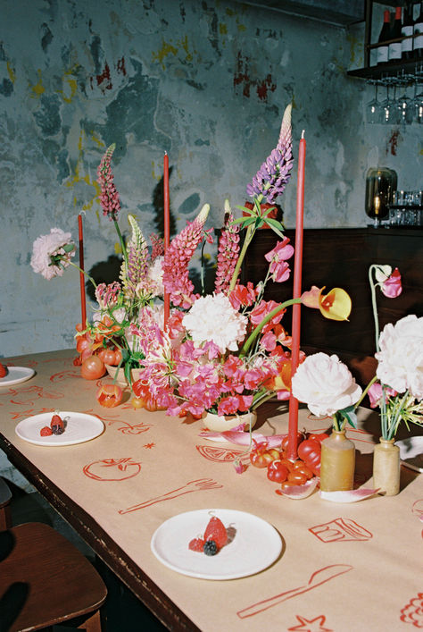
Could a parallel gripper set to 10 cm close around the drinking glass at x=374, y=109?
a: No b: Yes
b
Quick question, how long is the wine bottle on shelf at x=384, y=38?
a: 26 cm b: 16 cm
a
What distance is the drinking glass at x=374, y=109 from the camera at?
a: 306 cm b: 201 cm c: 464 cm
c
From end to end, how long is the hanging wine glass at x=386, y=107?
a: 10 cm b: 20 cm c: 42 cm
b
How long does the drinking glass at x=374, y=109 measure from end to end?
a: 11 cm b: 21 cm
b
